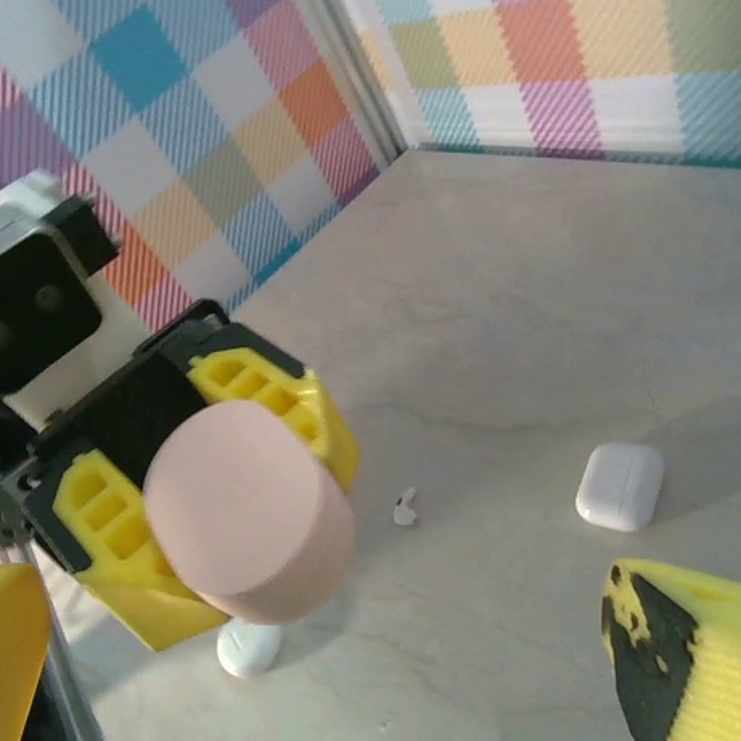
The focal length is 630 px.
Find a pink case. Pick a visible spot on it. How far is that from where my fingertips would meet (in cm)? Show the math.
Where the fingertips would meet: pixel (322, 595), depth ≈ 9.3 cm
Pink case: pixel (248, 513), depth ≈ 13.7 cm
Ahead = object depth - fingertip depth = 13.7 - 9.3 = 4.4 cm
Right of the fingertips ≈ -1.5 cm
Down from the fingertips ≈ -0.1 cm
Straight-line distance = sqrt(ahead^2 + right^2 + down^2) = sqrt(4.4^2 + (-1.5)^2 + (-0.1)^2) = 4.6 cm
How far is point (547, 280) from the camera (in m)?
0.578
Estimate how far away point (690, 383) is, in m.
0.437
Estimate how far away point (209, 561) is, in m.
0.135
